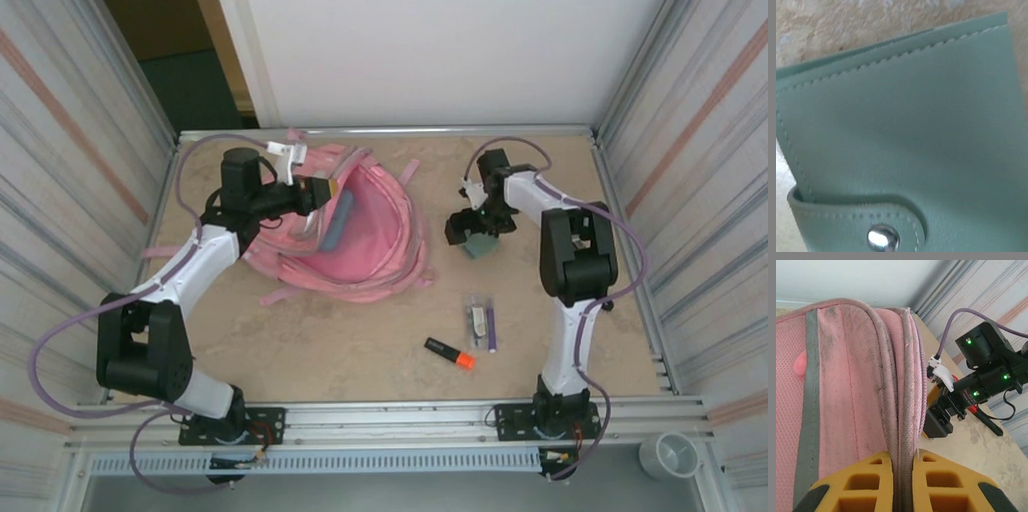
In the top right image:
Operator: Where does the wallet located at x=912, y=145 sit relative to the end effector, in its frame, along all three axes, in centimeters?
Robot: right 0.2, up 3.0 and back 0.7
